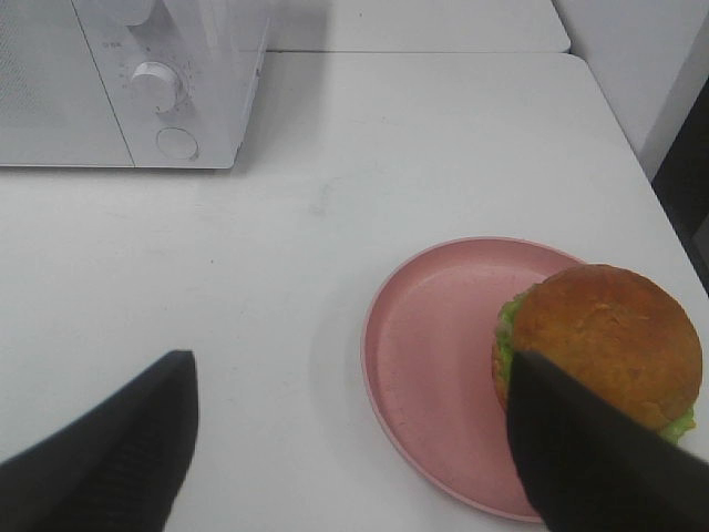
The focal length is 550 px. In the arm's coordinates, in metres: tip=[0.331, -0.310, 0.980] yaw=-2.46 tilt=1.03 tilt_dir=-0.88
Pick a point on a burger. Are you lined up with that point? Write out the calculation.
Burger: pixel (604, 334)
Going straight down, the gripper lands: below the picture
Offset right in the picture ≈ 0.138 m
Offset up in the picture ≈ 0.099 m
Picture right, in the arm's axes = (cos(yaw), sin(yaw)) = (cos(-2.46), sin(-2.46)) = (-0.777, -0.630)
Picture up, in the arm's axes = (-sin(yaw), cos(yaw)) = (0.630, -0.777)
Move = offset right * picture right + offset up * picture up = 0.138 * (-0.777, -0.630) + 0.099 * (0.630, -0.777) = (-0.045, -0.164) m
Goal = tip + move = (0.331, -0.310) + (-0.045, -0.164) = (0.286, -0.474) m
Length of the move = sqrt((-0.045)^2 + (-0.164)^2) = 0.170 m
Lined up (within 0.02 m)? 0.170 >= 0.02, so no
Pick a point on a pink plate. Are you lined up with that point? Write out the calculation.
Pink plate: pixel (438, 355)
Going straight down, the gripper lands: below the picture
Offset right in the picture ≈ 0.062 m
Offset up in the picture ≈ 0.134 m
Picture right, in the arm's axes = (cos(yaw), sin(yaw)) = (cos(-2.46), sin(-2.46)) = (-0.777, -0.630)
Picture up, in the arm's axes = (-sin(yaw), cos(yaw)) = (0.630, -0.777)
Move = offset right * picture right + offset up * picture up = 0.062 * (-0.777, -0.630) + 0.134 * (0.630, -0.777) = (0.036, -0.143) m
Goal = tip + move = (0.331, -0.310) + (0.036, -0.143) = (0.367, -0.453) m
Length of the move = sqrt(0.036^2 + (-0.143)^2) = 0.147 m
Lined up (within 0.02 m)? 0.147 >= 0.02, so no
